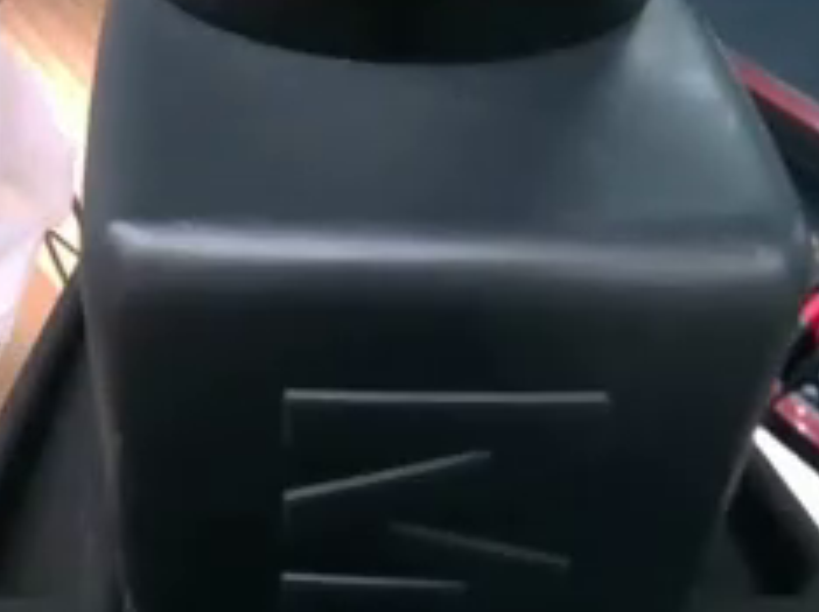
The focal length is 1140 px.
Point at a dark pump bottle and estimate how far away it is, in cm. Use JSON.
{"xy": [442, 271], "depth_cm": 5.2}
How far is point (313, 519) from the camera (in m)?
0.062
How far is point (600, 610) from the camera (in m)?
0.067
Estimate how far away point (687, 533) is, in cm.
6.3
